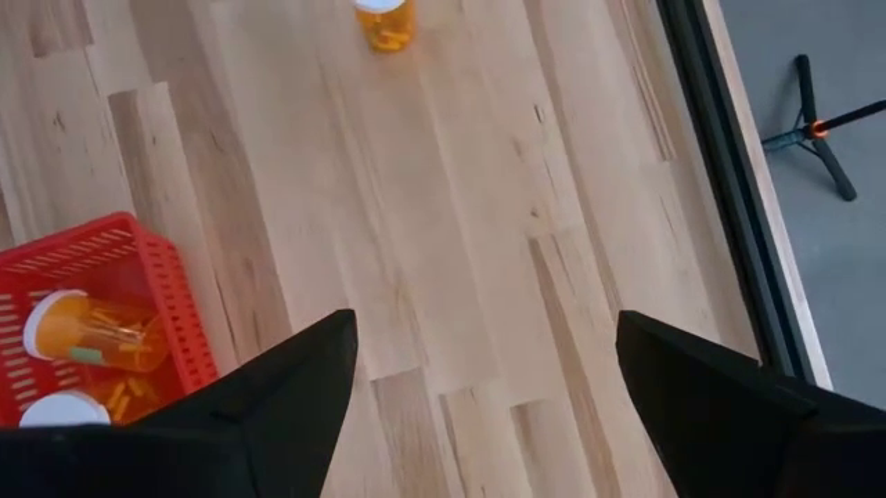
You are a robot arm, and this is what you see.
A person facing the same way as the camera: which side of the translucent orange pill bottle near (385, 29) is the white cap near (69, 407) on for them, left or right?

left

To stack the white cap near (69, 407) on top of the translucent orange pill bottle near (385, 29), which way across the picture must the white cap near (69, 407) be moved, right or left?

right

If the basket near (105, 257) slid sideways at a constant speed, which way, left or right, would get it out of the photo sooner?

left

